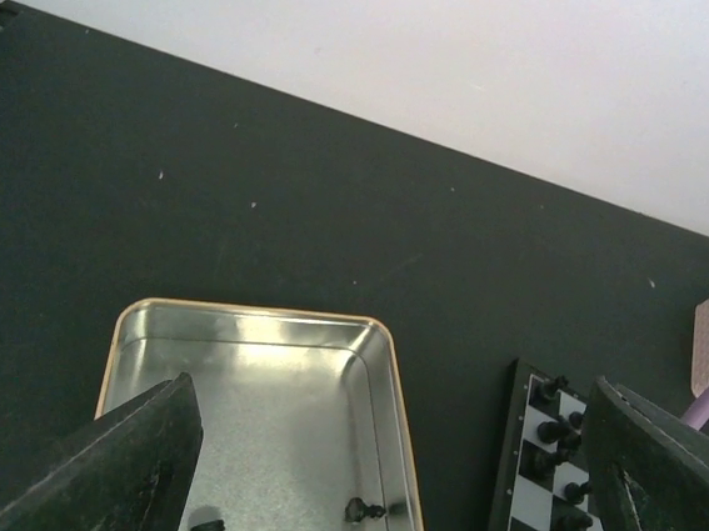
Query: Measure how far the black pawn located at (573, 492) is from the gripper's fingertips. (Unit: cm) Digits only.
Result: 35
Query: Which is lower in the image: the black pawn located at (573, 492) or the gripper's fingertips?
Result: the black pawn located at (573, 492)
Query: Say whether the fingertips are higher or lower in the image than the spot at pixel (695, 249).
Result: lower
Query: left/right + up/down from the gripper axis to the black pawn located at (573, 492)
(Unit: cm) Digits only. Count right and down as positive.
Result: [14, 26]
